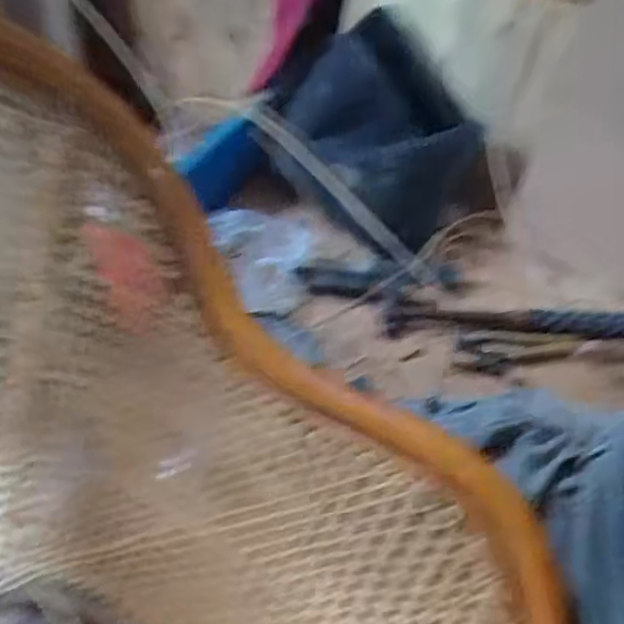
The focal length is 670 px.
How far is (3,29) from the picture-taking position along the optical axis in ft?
1.394

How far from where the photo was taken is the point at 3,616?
49.6 cm

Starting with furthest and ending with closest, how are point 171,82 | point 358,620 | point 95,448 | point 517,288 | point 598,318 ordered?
point 171,82, point 517,288, point 598,318, point 95,448, point 358,620

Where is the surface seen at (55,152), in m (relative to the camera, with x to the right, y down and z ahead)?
(-0.175, -0.109, 0.451)

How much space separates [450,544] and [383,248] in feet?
1.205

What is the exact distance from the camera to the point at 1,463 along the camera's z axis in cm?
47.4

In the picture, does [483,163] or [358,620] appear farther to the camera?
[483,163]

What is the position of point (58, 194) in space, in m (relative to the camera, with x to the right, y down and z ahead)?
(-0.176, -0.082, 0.461)

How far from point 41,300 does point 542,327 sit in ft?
1.549

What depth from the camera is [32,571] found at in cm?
51.8

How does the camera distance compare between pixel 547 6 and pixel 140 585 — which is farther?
pixel 547 6

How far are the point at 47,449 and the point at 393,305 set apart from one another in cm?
36.7

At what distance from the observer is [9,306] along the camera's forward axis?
1.480 ft

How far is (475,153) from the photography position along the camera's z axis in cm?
74.6

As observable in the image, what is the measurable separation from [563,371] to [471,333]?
9.1cm

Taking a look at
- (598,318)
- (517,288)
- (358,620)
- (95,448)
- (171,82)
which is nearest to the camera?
(358,620)

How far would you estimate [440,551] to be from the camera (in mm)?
431

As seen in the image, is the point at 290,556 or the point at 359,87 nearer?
the point at 290,556

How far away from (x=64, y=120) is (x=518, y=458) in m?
0.387

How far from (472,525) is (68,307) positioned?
316mm

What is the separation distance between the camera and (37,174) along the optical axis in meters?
0.445

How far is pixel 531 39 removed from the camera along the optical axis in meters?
0.747

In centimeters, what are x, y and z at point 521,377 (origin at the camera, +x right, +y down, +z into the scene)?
(19.9, 6.3, 65.5)
